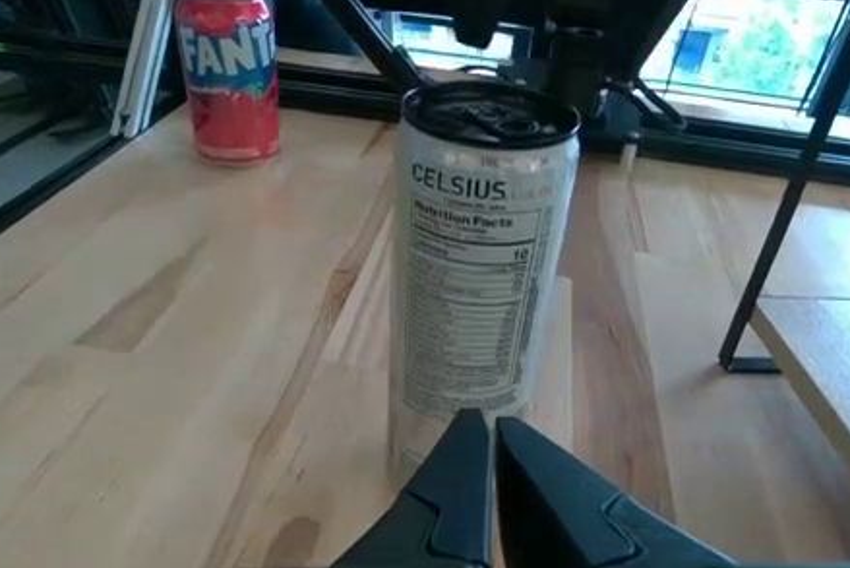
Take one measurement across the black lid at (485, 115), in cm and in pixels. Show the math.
Real size ~ 5.3 cm
Opposite edges: (403, 115), (577, 115)
Size in the image = 577 - 403 = 174 px
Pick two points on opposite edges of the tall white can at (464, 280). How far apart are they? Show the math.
Real size ~ 5.2 cm
Opposite edges: (393, 278), (550, 284)
Size in the image = sqrt((550 - 393)**2 + (284 - 278)**2) = 157 px
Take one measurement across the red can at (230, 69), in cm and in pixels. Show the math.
Real size ~ 6.2 cm
Opposite edges: (186, 77), (274, 63)
Size in the image = sqrt((274 - 186)**2 + (77 - 63)**2) = 89 px
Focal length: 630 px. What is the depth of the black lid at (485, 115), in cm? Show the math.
Depth = focal length * real size / size in the image = 630 * 5.3 / 174 = 19.2 cm
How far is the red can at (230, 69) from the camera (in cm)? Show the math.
Depth = focal length * real size / size in the image = 630 * 6.2 / 89 = 43.9 cm
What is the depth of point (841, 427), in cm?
25.9
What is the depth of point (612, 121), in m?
0.56
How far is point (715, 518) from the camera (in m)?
0.27
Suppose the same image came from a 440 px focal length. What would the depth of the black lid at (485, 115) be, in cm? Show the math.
Depth = focal length * real size / size in the image = 440 * 5.3 / 174 = 13.4 cm
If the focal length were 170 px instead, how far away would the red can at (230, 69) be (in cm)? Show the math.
Depth = focal length * real size / size in the image = 170 * 6.2 / 89 = 11.8 cm
